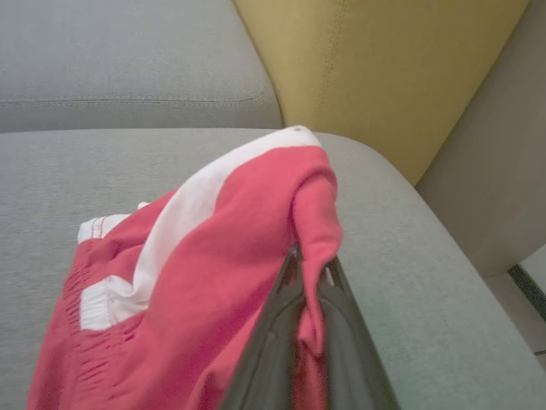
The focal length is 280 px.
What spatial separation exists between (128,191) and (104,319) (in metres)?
0.129

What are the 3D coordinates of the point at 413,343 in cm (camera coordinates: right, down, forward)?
(9.2, 9.1, 16.7)

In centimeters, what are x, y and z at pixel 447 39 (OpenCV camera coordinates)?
(23.5, -22.6, 36.4)

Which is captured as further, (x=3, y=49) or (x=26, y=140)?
(x=3, y=49)

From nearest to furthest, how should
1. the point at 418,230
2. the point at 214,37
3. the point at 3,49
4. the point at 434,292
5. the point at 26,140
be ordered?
the point at 434,292 < the point at 418,230 < the point at 26,140 < the point at 3,49 < the point at 214,37

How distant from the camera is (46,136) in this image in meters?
0.292

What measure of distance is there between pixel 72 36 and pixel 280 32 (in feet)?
1.103

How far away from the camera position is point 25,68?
42.1cm

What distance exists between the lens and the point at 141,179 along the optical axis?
0.248 m

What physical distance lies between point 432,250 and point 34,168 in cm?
34.4

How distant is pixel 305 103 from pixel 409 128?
18.1 cm

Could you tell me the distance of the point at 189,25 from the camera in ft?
1.970

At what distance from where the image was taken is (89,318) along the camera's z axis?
13.0cm

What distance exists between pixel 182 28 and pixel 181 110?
0.256m

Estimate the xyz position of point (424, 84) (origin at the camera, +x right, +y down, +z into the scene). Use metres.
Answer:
(0.226, -0.182, 0.408)

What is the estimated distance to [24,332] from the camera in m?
0.152

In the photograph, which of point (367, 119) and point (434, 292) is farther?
point (367, 119)

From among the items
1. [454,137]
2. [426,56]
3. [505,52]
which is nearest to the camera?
[426,56]

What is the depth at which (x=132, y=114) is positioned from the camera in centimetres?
41.8

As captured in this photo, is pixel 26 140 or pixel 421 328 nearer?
pixel 421 328

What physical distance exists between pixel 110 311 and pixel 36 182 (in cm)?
16.8

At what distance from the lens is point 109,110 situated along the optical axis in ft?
1.348

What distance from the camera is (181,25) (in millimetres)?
588
